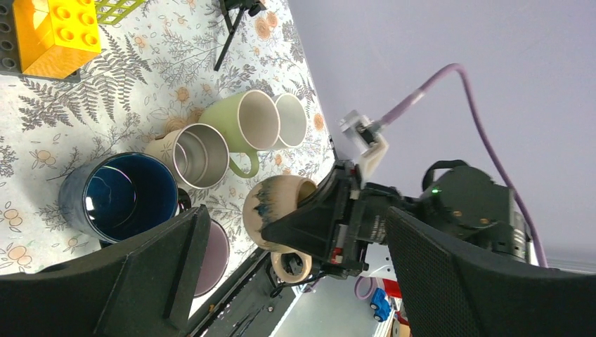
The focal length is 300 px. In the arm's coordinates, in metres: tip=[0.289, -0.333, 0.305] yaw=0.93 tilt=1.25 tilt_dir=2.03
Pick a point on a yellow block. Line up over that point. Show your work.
Yellow block: pixel (56, 22)
Spot straight below the gripper: (77, 209)
Offset right in the image ≈ -0.060 m
Offset up in the image ≈ 0.140 m
Image right, in the arm's axes = (cos(yaw), sin(yaw)) = (cos(0.93), sin(0.93)) = (0.598, 0.802)
Image up, in the arm's axes = (-sin(yaw), cos(yaw)) = (-0.802, 0.598)
Move = offset right × image right + offset up × image up = -0.060 × (0.598, 0.802) + 0.140 × (-0.802, 0.598) = (-0.148, 0.036) m
Goal = tip + move = (0.289, -0.333) + (-0.148, 0.036) = (0.141, -0.297) m
Length of the move = √((-0.148)² + 0.036²) = 0.152 m
Lined up already (within 0.02 m)? 0.152 ≥ 0.02, so no
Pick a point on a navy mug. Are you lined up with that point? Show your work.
Navy mug: pixel (119, 191)
Spot straight below the gripper: (77, 209)
Offset right in the image ≈ 0.035 m
Offset up in the image ≈ 0.021 m
Image right, in the arm's axes = (cos(yaw), sin(yaw)) = (cos(0.93), sin(0.93)) = (0.598, 0.802)
Image up, in the arm's axes = (-sin(yaw), cos(yaw)) = (-0.802, 0.598)
Move = offset right × image right + offset up × image up = 0.035 × (0.598, 0.802) + 0.021 × (-0.802, 0.598) = (0.004, 0.041) m
Goal = tip + move = (0.289, -0.333) + (0.004, 0.041) = (0.293, -0.292) m
Length of the move = √(0.004² + 0.041²) = 0.041 m
Lined up (within 0.02 m)? 0.041 ≥ 0.02, so no
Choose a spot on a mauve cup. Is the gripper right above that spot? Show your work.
Mauve cup: pixel (216, 258)
Spot straight below the gripper: (77, 209)
Offset right in the image ≈ 0.129 m
Offset up in the image ≈ -0.059 m
Image right, in the arm's axes = (cos(yaw), sin(yaw)) = (cos(0.93), sin(0.93)) = (0.598, 0.802)
Image up, in the arm's axes = (-sin(yaw), cos(yaw)) = (-0.802, 0.598)
Move = offset right × image right + offset up × image up = 0.129 × (0.598, 0.802) + (-0.059) × (-0.802, 0.598) = (0.124, 0.068) m
Goal = tip + move = (0.289, -0.333) + (0.124, 0.068) = (0.413, -0.265) m
Length of the move = √(0.124² + 0.068²) = 0.141 m
Lined up (within 0.02 m)? 0.141 ≥ 0.02, so no
